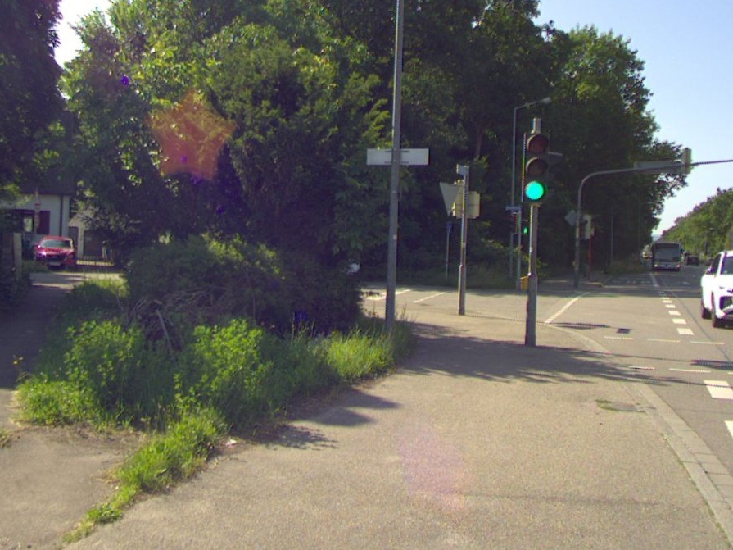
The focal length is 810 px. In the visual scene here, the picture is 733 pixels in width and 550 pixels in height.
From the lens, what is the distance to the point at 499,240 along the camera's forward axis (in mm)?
46960

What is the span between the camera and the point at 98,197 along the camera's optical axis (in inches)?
540

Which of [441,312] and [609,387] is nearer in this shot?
[609,387]

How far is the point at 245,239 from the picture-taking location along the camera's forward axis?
13415 mm

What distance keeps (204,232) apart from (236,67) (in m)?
2.76

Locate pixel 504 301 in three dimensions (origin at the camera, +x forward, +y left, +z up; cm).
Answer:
(2468, -394, -71)

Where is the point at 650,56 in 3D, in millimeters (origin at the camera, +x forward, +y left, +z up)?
(65784, -21461, 16192)

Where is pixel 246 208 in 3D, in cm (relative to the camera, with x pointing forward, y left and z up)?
(1457, 219, 115)

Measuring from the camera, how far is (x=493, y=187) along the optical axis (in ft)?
177

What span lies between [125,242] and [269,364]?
9583mm

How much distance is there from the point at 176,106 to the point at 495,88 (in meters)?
41.0

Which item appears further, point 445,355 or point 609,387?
point 445,355

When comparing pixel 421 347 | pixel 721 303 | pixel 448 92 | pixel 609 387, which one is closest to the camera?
pixel 609 387

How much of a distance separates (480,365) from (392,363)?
48.5 inches

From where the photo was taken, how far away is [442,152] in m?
47.2

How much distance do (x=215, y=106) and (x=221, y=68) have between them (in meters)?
1.79

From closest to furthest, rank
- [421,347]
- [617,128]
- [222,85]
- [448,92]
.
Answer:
[421,347], [222,85], [448,92], [617,128]

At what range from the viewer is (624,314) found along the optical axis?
21.2 meters

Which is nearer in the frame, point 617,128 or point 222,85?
point 222,85

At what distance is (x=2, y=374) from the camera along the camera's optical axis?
8551 mm

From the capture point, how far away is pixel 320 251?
46.0 feet

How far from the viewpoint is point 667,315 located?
2136 centimetres

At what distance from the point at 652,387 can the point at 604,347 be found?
3.94 m
